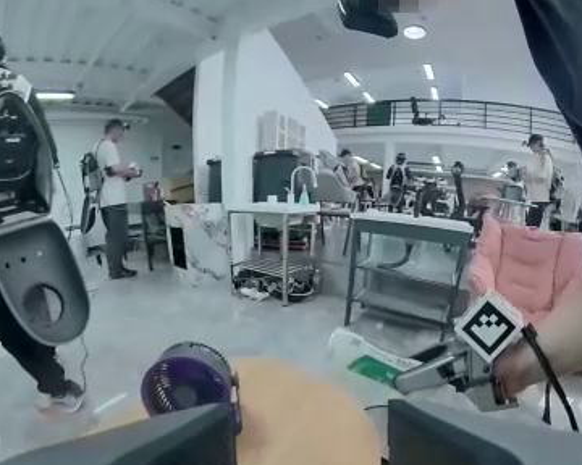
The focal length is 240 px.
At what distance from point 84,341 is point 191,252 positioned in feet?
3.890

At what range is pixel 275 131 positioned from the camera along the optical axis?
3536 millimetres

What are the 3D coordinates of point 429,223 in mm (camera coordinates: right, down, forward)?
(743, -70, 1221)

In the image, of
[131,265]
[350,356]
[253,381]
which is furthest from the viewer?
[131,265]

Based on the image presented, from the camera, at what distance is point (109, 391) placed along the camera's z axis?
0.906 metres

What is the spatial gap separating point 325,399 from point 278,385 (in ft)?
0.379

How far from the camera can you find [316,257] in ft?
7.228

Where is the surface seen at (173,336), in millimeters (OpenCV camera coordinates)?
(-783, 655, 1429)

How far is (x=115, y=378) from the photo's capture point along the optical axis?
3.287 ft

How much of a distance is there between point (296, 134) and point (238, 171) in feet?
6.622

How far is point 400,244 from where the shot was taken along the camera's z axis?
160.0 cm

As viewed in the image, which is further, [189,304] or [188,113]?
[188,113]

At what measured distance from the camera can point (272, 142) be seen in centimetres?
357.3

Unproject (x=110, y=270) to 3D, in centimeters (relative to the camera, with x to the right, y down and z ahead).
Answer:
(-212.2, 36.2, 252.4)

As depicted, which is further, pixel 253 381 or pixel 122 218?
pixel 122 218

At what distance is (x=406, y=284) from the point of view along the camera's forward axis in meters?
1.676

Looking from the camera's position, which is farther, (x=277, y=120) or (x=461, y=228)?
(x=277, y=120)

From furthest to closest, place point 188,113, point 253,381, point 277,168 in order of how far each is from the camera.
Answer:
point 188,113, point 277,168, point 253,381

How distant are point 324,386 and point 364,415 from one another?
119mm

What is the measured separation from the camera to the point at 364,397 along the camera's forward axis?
3.016ft

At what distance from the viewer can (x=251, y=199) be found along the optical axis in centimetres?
254.5

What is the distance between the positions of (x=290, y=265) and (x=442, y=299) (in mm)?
1275

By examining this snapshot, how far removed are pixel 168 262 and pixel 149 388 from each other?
3.148 meters
